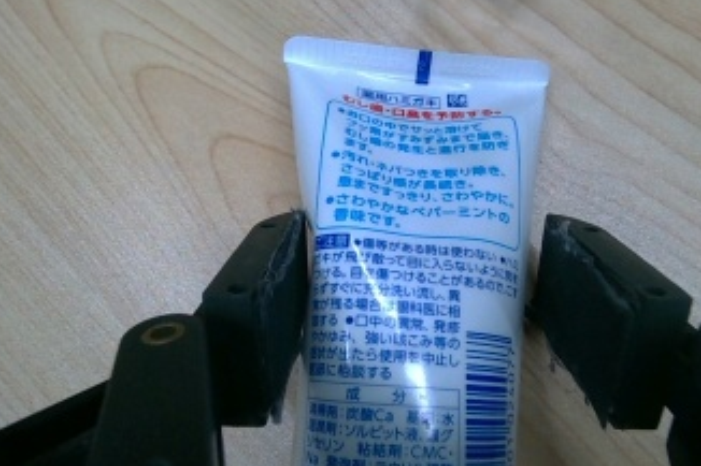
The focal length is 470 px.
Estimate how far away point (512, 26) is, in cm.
12.0
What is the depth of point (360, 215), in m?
0.089
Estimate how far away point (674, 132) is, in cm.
11.4
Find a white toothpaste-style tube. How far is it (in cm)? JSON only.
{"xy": [416, 121], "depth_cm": 10.2}
